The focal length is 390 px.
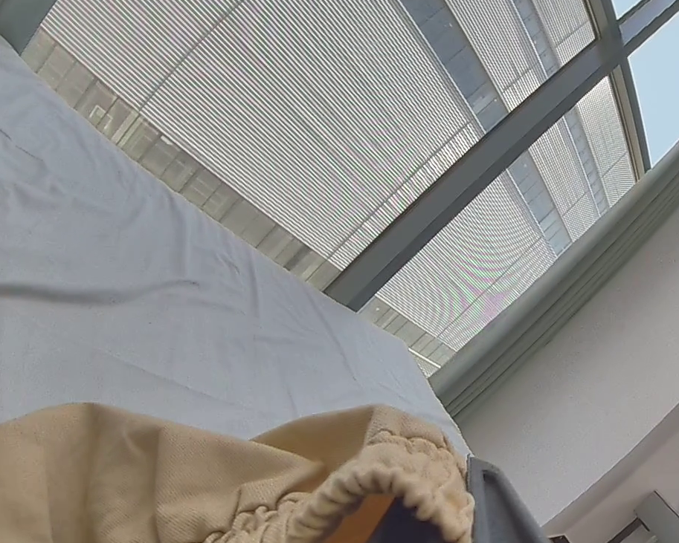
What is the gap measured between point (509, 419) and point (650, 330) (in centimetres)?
92.9

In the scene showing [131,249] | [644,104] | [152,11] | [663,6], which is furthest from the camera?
[644,104]

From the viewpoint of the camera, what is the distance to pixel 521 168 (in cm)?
152.4

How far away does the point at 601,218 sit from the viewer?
5.515ft

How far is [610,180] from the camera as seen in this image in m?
1.71

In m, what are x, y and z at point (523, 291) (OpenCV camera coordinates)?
(0.937, 0.108, 1.822)

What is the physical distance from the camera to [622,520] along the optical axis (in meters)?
1.72

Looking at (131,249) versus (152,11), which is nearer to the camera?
(131,249)

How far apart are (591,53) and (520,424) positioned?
192.1 cm

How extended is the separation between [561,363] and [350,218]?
4.666 feet

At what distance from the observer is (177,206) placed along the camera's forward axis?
1023 mm

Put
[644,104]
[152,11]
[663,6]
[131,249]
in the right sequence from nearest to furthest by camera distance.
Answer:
[131,249] → [152,11] → [663,6] → [644,104]

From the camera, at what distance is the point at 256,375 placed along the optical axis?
748mm

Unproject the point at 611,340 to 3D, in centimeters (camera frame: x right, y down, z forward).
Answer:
(144.9, 39.4, 172.3)

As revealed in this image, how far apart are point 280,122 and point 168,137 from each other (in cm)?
34.8

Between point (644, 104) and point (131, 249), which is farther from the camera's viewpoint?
point (644, 104)

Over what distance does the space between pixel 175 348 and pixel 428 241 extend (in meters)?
1.08

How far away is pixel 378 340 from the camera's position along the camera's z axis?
1.47 meters

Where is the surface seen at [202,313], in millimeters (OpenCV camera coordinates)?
(-270, 80, 765)

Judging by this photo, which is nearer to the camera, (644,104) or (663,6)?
(663,6)

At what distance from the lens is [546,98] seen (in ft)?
4.40

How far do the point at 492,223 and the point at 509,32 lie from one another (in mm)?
828

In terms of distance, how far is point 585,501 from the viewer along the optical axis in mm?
1629
